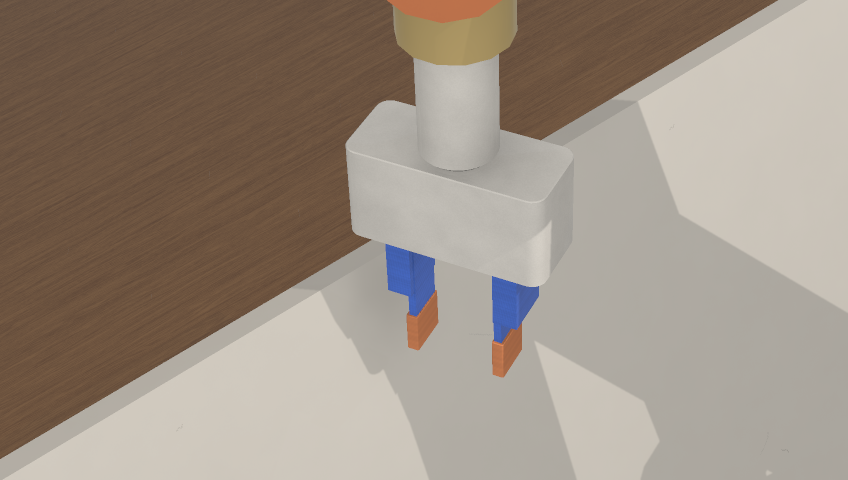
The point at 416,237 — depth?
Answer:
Around 105.4 cm.
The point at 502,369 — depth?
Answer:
Around 110.6 cm.
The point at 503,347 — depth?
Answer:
Around 109.6 cm.
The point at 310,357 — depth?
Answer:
Around 112.4 cm.
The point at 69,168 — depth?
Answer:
Around 357.3 cm.
